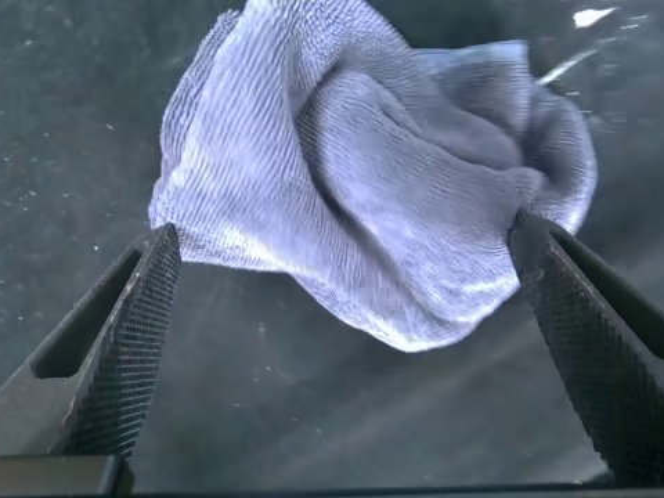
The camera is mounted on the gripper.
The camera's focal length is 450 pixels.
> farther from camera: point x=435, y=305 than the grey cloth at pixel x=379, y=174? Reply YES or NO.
YES
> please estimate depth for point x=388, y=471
21.6 centimetres
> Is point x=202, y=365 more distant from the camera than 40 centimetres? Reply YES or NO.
NO
